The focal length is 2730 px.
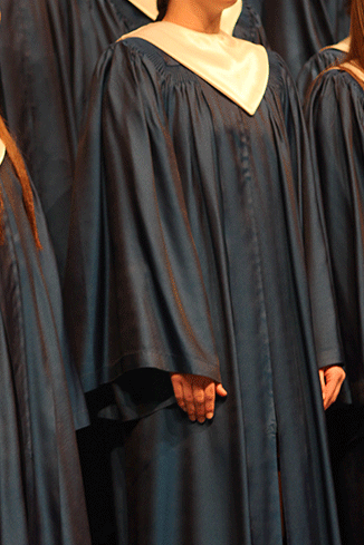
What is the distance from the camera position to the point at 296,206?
21.6 feet

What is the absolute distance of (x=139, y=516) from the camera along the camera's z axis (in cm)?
599

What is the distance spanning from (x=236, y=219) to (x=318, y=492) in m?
0.68

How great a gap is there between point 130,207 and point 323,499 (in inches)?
31.7

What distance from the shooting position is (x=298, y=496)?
6.16 meters

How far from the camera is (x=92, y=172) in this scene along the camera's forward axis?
6.44m

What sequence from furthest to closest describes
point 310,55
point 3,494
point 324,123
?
1. point 310,55
2. point 324,123
3. point 3,494

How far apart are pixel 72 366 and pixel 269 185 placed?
0.66 metres

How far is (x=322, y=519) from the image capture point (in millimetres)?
6241

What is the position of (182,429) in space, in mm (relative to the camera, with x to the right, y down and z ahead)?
(1, 349, 6046)

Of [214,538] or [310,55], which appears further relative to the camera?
[310,55]

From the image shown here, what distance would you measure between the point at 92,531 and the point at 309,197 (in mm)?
1091

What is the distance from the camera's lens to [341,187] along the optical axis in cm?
681

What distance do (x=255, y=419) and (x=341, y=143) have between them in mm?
993

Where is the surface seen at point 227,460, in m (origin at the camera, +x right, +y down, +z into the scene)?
(0.10, 0.42, 6.04)

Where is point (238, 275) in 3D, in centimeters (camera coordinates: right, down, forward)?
(13, 1, 635)

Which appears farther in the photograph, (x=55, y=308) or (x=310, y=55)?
(x=310, y=55)

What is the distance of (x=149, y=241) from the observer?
20.2 feet

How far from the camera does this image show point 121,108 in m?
6.41

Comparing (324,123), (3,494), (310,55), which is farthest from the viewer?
(310,55)

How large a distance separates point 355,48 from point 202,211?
104cm

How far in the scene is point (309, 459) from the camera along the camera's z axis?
627cm

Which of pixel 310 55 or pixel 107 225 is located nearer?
pixel 107 225
